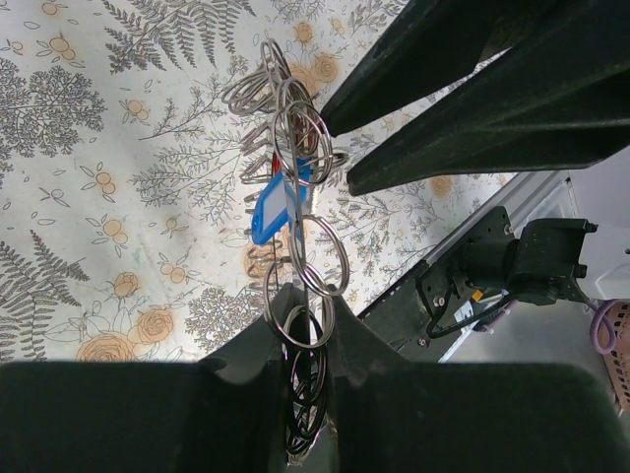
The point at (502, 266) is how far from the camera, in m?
About 0.44 m.

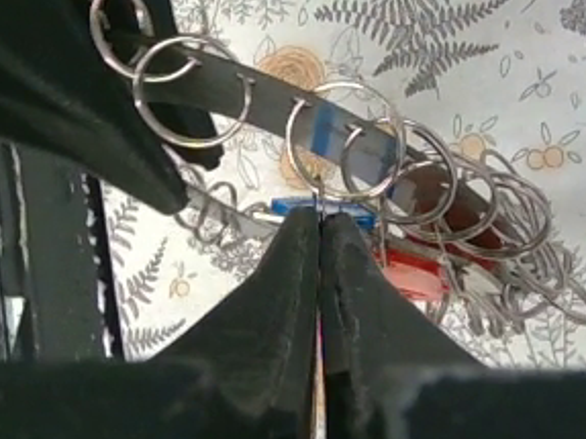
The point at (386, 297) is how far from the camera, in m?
About 0.10 m.

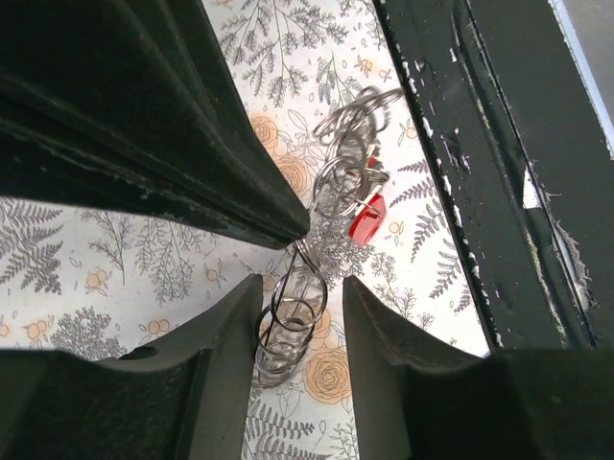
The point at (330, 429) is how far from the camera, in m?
About 0.26 m.

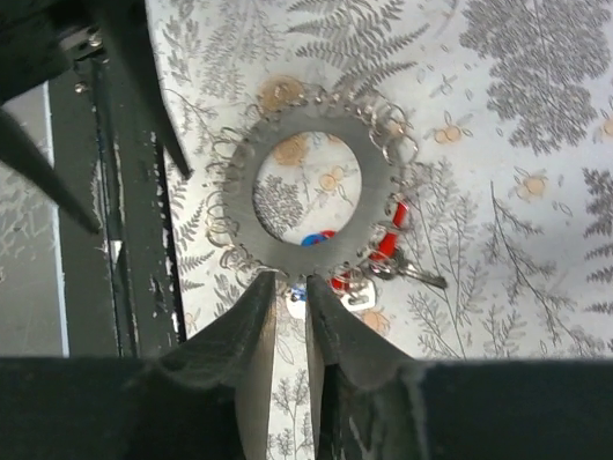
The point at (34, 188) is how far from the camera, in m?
About 0.44 m.

